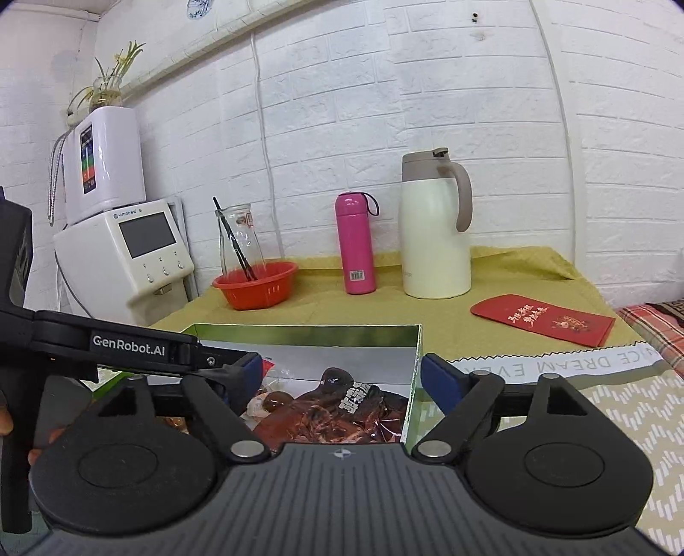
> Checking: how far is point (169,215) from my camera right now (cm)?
Somewhere near 77.4 cm.
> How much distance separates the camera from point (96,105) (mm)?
About 584 mm.
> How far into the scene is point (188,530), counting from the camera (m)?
That's 0.032 m.
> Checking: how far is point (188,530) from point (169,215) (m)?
The distance is about 0.896 m.
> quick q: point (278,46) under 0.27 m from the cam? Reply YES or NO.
NO
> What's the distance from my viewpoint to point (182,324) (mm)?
579 mm from the camera.
